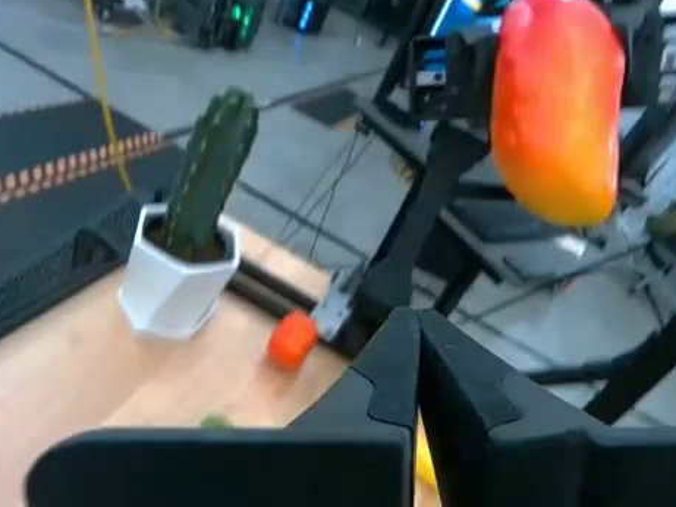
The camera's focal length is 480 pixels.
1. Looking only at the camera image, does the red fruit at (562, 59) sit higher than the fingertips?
yes
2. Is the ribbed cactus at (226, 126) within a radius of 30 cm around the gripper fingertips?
no
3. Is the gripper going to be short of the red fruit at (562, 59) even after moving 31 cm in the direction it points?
no
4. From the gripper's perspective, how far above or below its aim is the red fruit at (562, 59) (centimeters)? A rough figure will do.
6 cm up
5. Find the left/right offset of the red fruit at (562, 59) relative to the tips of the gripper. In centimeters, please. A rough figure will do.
8 cm to the right
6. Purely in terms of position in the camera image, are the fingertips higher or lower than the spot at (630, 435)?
higher
